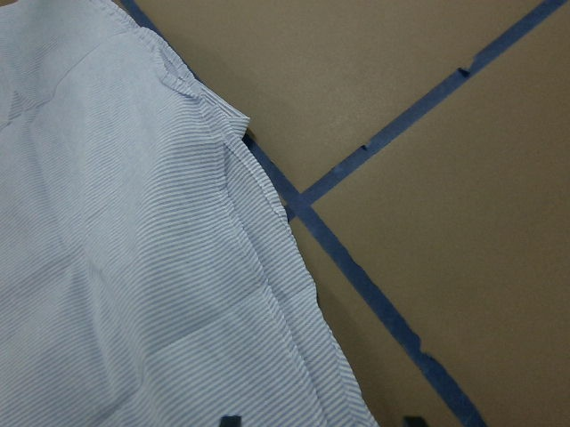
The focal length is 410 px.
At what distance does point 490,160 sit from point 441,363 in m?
0.107

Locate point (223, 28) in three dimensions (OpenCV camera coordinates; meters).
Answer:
(-0.047, -0.138, 0.309)

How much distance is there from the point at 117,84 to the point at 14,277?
14.8cm

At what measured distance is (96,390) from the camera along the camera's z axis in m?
0.220

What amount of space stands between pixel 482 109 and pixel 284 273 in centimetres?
14.2

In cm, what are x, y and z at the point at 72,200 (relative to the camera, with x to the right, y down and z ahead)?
(-14.1, -0.8, 27.2)

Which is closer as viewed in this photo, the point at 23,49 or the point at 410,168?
the point at 410,168

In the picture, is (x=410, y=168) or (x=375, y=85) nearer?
(x=410, y=168)

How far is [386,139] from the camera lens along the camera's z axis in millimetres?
237

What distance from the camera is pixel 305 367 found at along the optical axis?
20.1 cm

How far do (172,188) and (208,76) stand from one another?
0.104m

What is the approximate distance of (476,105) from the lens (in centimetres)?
23.0

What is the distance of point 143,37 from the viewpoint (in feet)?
1.032

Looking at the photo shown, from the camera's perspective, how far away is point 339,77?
0.858 feet

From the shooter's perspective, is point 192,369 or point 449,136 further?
point 449,136

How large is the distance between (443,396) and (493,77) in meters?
0.173

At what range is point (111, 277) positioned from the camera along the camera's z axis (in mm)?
227

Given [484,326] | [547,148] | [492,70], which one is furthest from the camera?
[492,70]

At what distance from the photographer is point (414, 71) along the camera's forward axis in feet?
0.809

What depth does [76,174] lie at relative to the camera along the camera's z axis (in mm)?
279

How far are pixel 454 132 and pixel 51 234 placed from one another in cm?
25.7

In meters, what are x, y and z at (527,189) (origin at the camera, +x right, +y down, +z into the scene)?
(0.121, -0.011, 0.206)

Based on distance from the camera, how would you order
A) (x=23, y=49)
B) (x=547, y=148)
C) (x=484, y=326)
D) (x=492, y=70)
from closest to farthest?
1. (x=484, y=326)
2. (x=547, y=148)
3. (x=492, y=70)
4. (x=23, y=49)
